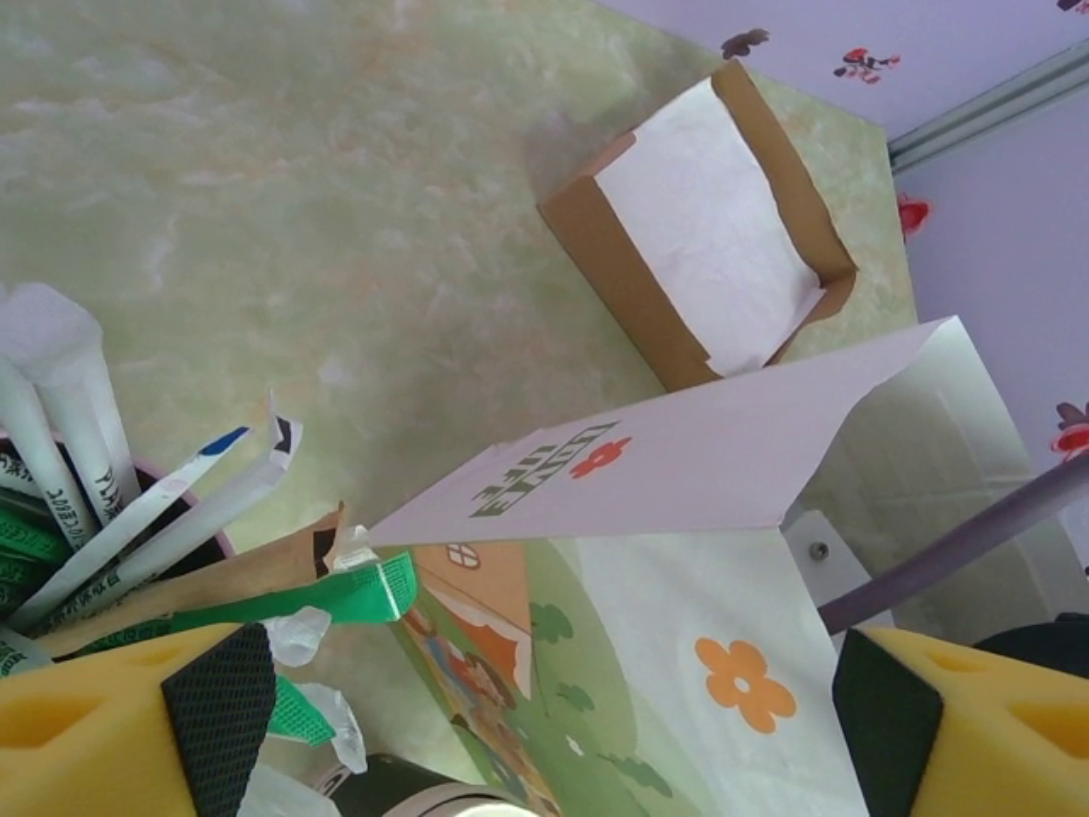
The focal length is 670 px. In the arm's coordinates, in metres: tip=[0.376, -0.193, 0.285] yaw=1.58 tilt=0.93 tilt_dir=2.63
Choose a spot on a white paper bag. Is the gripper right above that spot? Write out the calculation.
White paper bag: at (681, 460)
Going straight down, the gripper lands at: (385, 603)
Error right in the image ≈ 0.085 m
Error up in the image ≈ 0.041 m
Image right, in the arm's axes = (cos(yaw), sin(yaw)) = (cos(1.58), sin(1.58)) = (-0.009, 1.000)
Image up, in the arm's axes = (-sin(yaw), cos(yaw)) = (-1.000, -0.009)
Move = error right · image right + error up · image up = 0.085 · (-0.009, 1.000) + 0.041 · (-1.000, -0.009) = (-0.042, 0.085) m
Goal = tip + move = (0.376, -0.193) + (-0.042, 0.085) = (0.334, -0.108) m
Distance to move = √((-0.042)² + 0.085²) = 0.095 m
Lined up (within 0.02 m)? 0.095 ≥ 0.02, so no
